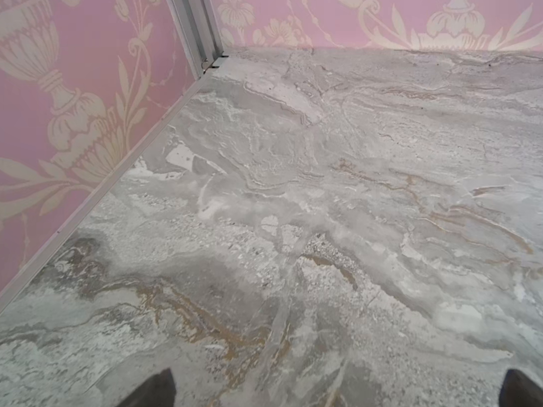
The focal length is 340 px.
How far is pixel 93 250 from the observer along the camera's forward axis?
9.56 inches

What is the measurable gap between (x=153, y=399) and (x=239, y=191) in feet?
0.551

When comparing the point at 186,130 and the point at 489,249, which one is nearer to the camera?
the point at 489,249

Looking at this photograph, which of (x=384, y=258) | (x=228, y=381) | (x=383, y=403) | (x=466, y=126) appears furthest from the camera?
(x=466, y=126)

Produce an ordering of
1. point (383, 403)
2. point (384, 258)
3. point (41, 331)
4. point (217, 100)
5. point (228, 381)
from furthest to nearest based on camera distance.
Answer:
point (217, 100) → point (41, 331) → point (384, 258) → point (228, 381) → point (383, 403)

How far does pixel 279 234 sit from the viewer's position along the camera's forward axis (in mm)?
217

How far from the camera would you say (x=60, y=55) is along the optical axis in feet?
1.062

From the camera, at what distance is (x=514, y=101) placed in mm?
259

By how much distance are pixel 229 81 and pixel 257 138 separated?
0.110 m

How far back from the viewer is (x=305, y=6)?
0.412m

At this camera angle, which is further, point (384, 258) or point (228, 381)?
point (384, 258)

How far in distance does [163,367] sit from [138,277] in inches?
2.34

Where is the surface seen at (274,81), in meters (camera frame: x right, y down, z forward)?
(0.006, -0.121, 0.358)

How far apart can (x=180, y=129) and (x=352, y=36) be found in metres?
0.245

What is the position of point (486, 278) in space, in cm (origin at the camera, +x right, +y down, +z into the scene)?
(11.6, 3.8, 16.4)

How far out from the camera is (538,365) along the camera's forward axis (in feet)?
0.433

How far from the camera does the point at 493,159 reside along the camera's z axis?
0.219 meters

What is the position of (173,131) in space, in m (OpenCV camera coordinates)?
(-0.083, -0.060, 0.322)

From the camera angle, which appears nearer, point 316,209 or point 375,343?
point 375,343

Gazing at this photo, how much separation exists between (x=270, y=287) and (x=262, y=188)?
7.9 centimetres

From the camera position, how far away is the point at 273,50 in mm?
412

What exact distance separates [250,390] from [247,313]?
0.119 feet

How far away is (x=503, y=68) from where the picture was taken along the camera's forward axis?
29.8cm
